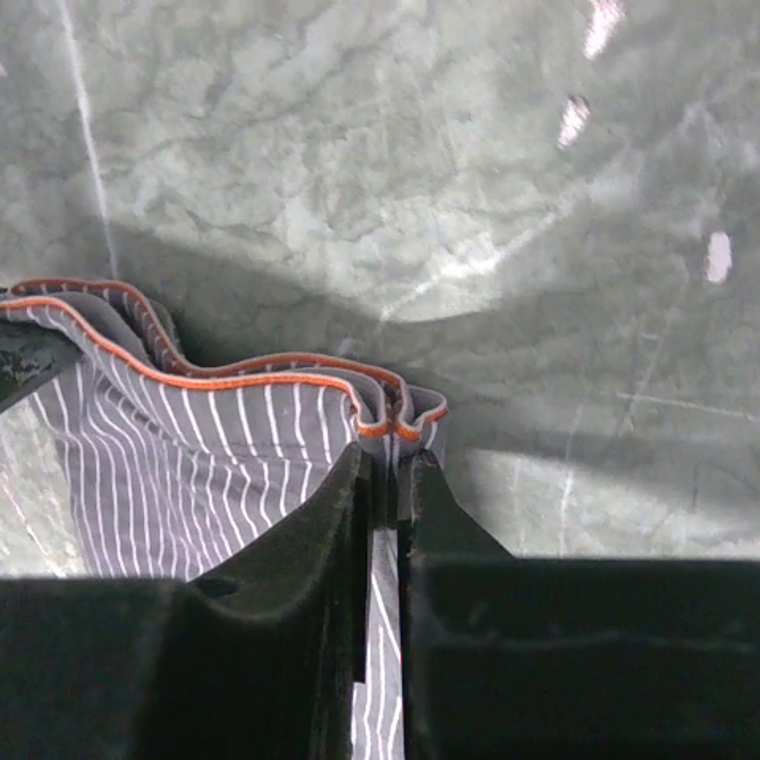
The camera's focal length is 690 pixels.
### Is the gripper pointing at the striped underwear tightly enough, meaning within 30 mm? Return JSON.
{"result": false}

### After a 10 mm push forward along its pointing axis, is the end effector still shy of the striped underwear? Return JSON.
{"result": true}

